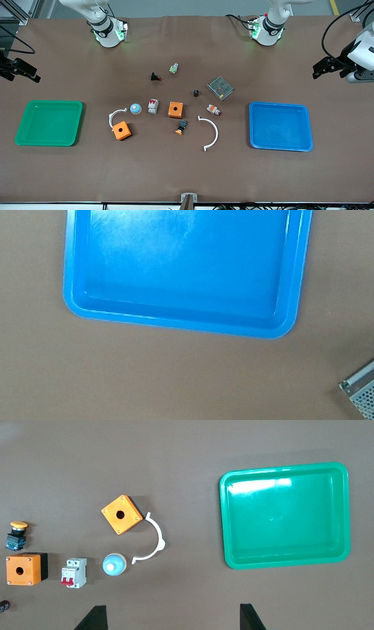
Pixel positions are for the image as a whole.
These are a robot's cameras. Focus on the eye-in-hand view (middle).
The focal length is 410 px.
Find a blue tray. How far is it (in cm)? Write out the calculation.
Location: (190, 233)
Endpoints: (66, 219), (308, 244)
Span in pixels = √((308 − 66)² + (244 − 219)²) = 243 px
Actual span ≈ 33.7 cm
Depth = focal length × actual span ÷ span in pixels = 410 × 33.7 ÷ 243 = 56.9 cm
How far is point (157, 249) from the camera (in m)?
0.592
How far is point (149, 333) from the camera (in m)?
0.614
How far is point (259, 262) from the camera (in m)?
0.591
